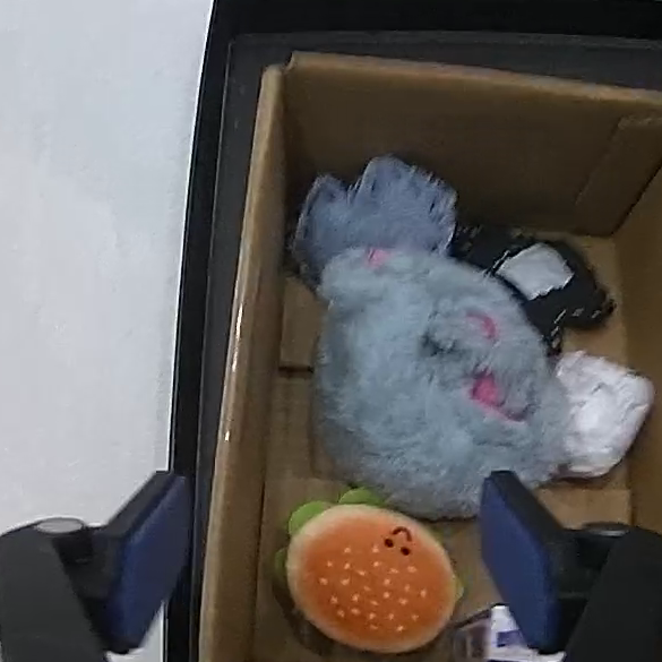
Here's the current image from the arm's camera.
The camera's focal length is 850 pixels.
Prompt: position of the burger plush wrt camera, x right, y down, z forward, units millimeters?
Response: (9, 94, 261)

